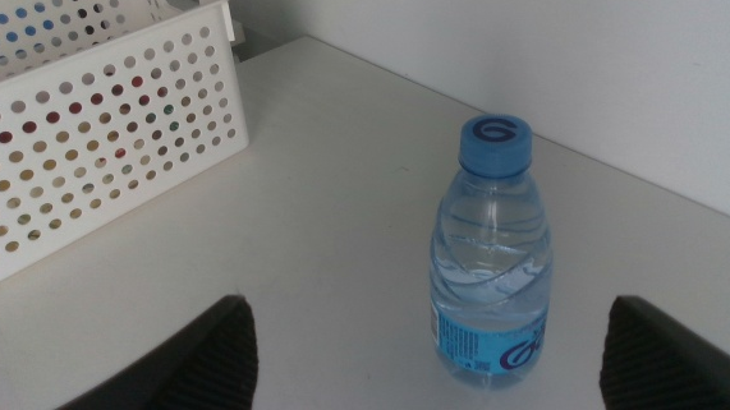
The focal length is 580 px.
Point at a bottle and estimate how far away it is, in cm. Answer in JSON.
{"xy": [492, 254], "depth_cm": 26.8}
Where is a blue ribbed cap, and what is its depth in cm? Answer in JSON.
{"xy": [495, 139], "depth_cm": 24.5}
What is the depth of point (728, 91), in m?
0.39
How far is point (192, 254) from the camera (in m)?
0.44
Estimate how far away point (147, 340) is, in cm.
37.6
